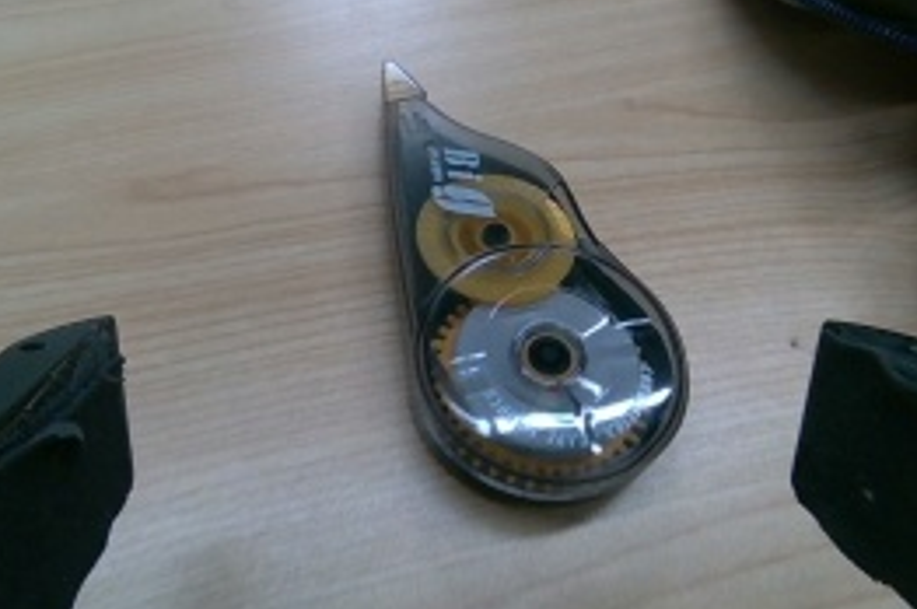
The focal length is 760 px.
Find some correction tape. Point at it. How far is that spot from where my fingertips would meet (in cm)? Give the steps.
Where the fingertips would meet: at (453, 356), depth ≈ 11.2 cm
Correction tape: at (540, 334), depth ≈ 13.7 cm
Forward = object depth - fingertip depth = 13.7 - 11.2 = 2.5 cm
Right of the fingertips ≈ 1.8 cm
Down from the fingertips ≈ -0.4 cm
Distance = √(forward² + right² + down²) = √(2.5² + 1.8² + (-0.4)²) = 3.1 cm
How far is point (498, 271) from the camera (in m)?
0.143
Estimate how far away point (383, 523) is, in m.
0.134
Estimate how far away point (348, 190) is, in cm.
16.8
